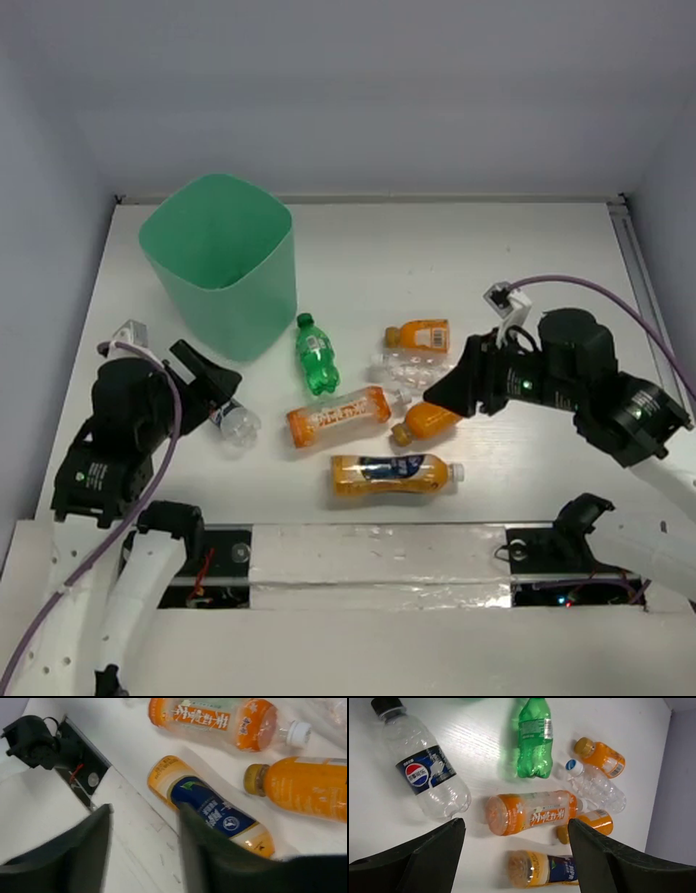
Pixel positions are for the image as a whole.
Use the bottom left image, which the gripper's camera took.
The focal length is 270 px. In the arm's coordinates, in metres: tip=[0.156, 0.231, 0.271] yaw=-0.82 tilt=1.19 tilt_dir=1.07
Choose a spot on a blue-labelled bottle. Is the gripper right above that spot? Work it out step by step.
Blue-labelled bottle: pixel (207, 806)
Going straight down, the gripper lands at: (269, 819)
Error right in the image ≈ -0.058 m
Error up in the image ≈ 0.017 m
Image right, in the arm's axes = (cos(yaw), sin(yaw)) = (cos(-0.82), sin(-0.82)) = (0.682, -0.731)
Image up, in the arm's axes = (-sin(yaw), cos(yaw)) = (0.731, 0.682)
Move = error right · image right + error up · image up = -0.058 · (0.682, -0.731) + 0.017 · (0.731, 0.682) = (-0.027, 0.054) m
New position = tip + move = (0.156, 0.231) + (-0.027, 0.054) = (0.129, 0.285) m
Distance to move = √((-0.027)² + 0.054²) = 0.060 m
Lined up (within 0.02 m)? 0.060 ≥ 0.02, so no
